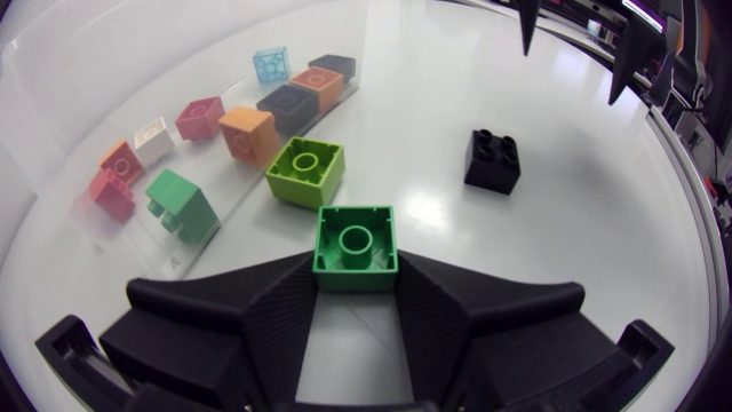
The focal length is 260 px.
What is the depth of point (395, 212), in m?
0.135
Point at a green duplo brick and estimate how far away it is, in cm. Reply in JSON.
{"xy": [355, 259], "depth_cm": 10.0}
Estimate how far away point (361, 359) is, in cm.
8.7
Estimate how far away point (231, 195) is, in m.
0.131
